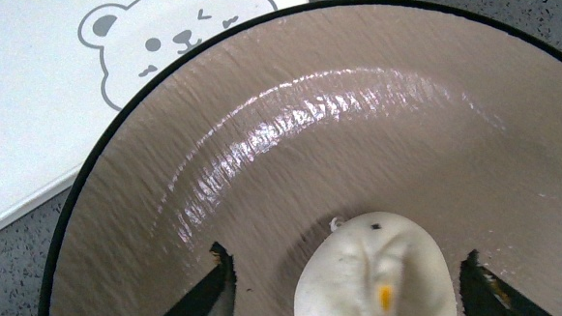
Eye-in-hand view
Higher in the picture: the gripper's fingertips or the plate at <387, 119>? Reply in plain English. In the picture, the plate at <387, 119> appears higher than the gripper's fingertips.
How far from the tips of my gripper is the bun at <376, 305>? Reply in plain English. roughly 1.0 inches
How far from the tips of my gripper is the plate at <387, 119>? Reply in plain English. roughly 3.5 inches
